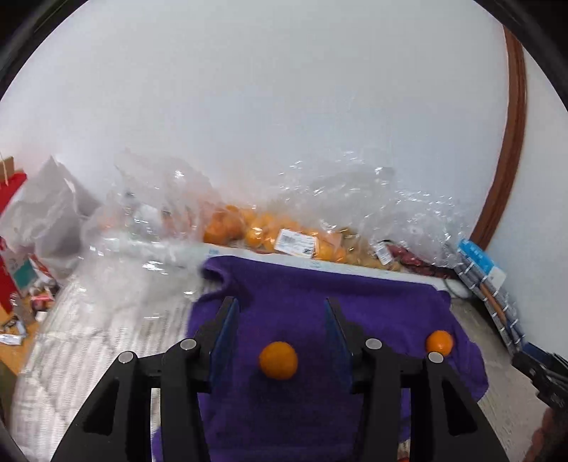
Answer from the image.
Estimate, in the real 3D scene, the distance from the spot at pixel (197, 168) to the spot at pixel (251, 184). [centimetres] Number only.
10.3

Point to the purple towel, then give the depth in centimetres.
(319, 291), 27.1 centimetres

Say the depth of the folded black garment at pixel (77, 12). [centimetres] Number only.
can't see any folded black garment

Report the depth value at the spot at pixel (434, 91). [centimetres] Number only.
29.6

